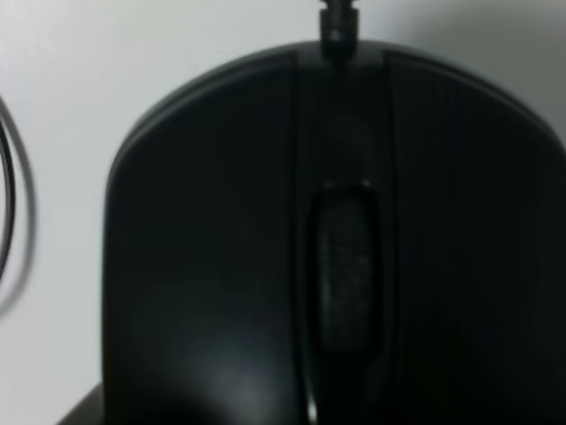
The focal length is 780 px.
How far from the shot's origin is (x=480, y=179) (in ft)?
0.27

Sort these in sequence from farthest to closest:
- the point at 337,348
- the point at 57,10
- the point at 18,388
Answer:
1. the point at 18,388
2. the point at 57,10
3. the point at 337,348

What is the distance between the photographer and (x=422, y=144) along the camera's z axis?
83mm

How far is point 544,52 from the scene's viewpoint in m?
0.20

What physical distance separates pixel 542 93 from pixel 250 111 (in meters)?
0.13

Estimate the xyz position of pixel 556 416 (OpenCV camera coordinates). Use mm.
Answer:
(29, 22, 82)

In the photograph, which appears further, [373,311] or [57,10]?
[57,10]

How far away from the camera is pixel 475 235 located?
0.08 m

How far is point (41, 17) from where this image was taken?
19.5 cm

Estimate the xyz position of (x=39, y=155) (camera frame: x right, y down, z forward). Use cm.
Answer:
(-6.3, -1.5, 20.7)

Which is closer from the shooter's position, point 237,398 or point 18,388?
point 237,398

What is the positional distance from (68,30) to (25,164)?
3.7 cm

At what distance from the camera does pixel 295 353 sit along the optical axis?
0.263 feet

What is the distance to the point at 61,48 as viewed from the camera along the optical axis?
0.648ft

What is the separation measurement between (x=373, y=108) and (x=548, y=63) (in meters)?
0.13

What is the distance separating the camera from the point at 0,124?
20.3 centimetres

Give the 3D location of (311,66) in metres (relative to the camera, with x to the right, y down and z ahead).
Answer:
(0.003, -0.016, 0.088)

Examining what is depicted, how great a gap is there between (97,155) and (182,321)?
0.433 ft

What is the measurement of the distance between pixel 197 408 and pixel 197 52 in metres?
0.13

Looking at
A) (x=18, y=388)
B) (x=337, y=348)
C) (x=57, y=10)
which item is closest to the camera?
(x=337, y=348)

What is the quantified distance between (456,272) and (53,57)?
14.6cm

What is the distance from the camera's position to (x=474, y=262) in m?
0.08

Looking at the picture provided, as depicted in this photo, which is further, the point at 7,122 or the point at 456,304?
the point at 7,122
